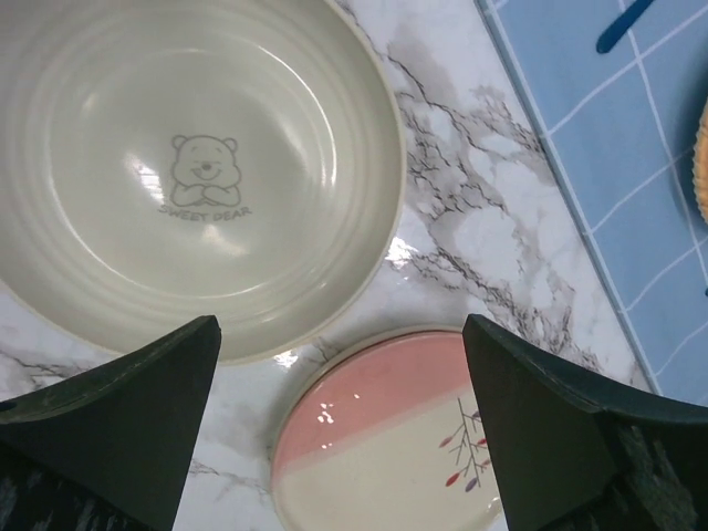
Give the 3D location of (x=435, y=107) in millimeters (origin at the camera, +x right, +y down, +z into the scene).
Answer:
(47, -96, 259)

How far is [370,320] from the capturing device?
0.297 meters

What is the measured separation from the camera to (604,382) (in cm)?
8.6

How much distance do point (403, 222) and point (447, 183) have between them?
3.8 centimetres

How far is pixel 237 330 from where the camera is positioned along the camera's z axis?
25.3 centimetres

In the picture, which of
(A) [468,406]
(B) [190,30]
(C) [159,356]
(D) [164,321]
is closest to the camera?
(C) [159,356]

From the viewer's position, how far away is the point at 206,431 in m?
0.295

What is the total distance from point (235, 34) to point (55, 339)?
19.9 cm

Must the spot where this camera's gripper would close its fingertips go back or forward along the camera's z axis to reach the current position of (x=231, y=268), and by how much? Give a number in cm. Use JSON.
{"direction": "forward", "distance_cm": 10.2}

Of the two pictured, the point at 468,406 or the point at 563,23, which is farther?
the point at 468,406

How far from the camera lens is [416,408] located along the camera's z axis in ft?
1.013

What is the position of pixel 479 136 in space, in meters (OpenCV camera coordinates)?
(0.077, -0.082, 0.272)

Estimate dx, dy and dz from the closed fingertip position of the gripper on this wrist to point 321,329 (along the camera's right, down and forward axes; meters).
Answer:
(-0.014, 0.015, 0.099)

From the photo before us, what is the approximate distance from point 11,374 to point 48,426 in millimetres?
241

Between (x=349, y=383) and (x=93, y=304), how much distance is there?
0.515 feet

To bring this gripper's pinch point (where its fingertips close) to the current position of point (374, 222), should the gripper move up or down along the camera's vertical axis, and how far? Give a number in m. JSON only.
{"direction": "up", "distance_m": 0.046}

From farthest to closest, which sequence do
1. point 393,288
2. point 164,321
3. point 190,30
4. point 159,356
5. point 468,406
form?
point 468,406 > point 393,288 > point 164,321 > point 190,30 > point 159,356

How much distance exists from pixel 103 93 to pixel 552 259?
301mm

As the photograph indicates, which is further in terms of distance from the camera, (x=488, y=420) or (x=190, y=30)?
(x=190, y=30)

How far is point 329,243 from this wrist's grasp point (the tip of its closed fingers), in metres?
0.120

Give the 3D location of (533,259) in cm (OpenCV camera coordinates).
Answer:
(12.8, -0.6, 31.3)

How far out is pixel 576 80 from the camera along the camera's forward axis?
273 mm

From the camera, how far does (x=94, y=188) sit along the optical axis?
224 millimetres

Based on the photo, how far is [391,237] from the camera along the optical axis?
0.244 meters

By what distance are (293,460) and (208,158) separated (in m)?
0.207

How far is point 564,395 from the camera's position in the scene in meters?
0.078

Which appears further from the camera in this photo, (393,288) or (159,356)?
(393,288)
